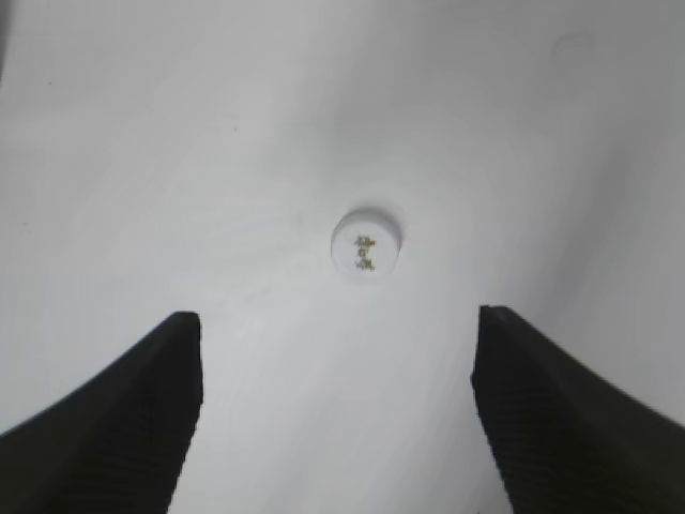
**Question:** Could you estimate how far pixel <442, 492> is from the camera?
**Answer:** 27.7 cm

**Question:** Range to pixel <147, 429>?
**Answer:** 9.0 cm

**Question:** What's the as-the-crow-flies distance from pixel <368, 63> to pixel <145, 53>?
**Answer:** 9.1 cm

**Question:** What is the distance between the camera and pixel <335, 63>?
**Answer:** 21.0 cm

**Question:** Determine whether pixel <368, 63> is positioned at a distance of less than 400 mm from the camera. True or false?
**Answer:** true

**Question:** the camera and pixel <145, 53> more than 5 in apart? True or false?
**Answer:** true

